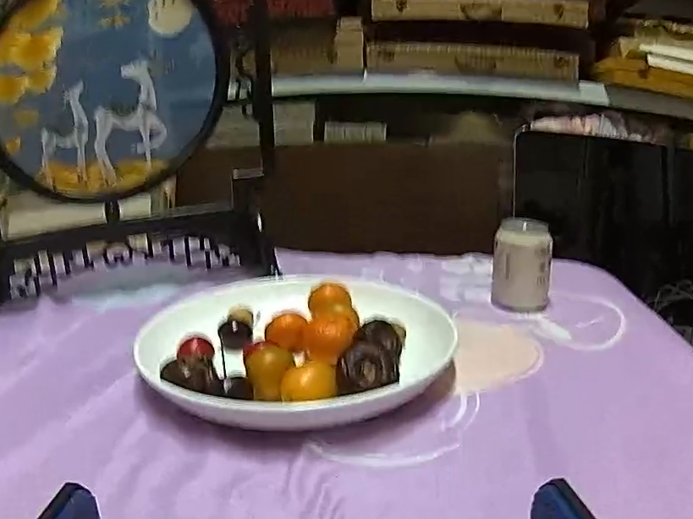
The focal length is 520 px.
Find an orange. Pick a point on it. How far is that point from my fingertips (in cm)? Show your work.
Where the fingertips would meet: at (322, 482), depth ~ 12.9 cm
Orange: at (313, 379), depth ~ 33.1 cm
Ahead = object depth - fingertip depth = 33.1 - 12.9 = 20.2 cm
Right of the fingertips ~ -0.4 cm
Down from the fingertips ~ -1.1 cm
Distance = sqrt(ahead**2 + right**2 + down**2) = sqrt(20.2**2 + (-0.4)**2 + (-1.1)**2) = 20.2 cm
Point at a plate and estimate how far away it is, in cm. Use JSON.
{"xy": [431, 333], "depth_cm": 42.7}
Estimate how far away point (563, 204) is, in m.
1.06
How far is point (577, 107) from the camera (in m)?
1.12
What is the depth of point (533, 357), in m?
0.42
